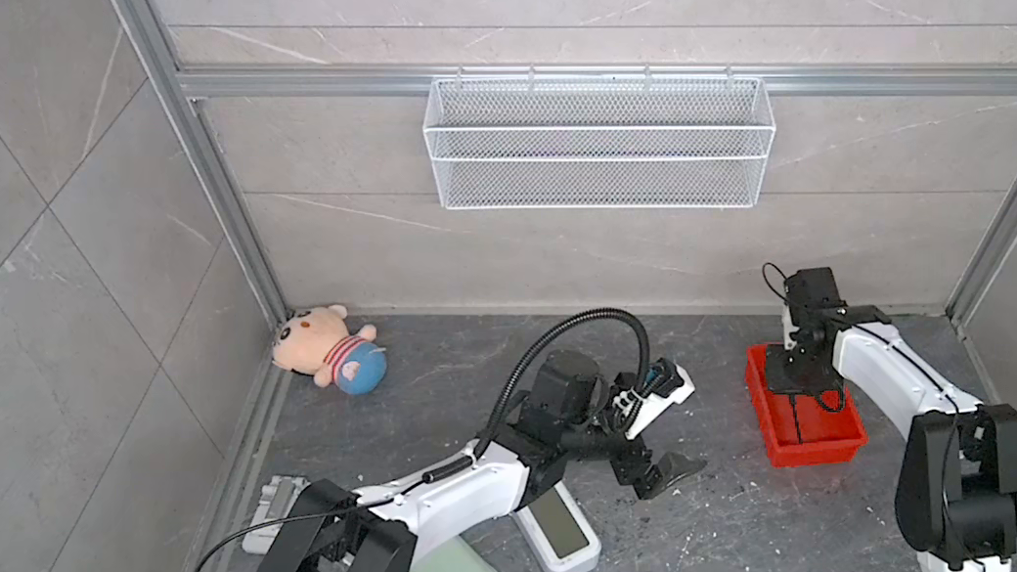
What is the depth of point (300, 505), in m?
0.511
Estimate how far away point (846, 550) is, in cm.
95.5
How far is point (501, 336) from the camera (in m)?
1.202
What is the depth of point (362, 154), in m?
1.033
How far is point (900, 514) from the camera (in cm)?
66.7
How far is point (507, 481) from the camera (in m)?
0.644
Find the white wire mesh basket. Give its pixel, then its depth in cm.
(487, 153), 90.2 cm
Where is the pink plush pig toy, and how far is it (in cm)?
(321, 343), 109.0 cm
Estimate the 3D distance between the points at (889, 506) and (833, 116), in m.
0.553
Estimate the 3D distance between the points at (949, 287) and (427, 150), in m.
0.916
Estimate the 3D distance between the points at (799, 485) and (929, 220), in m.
0.490
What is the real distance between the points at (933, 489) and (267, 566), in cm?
53.6
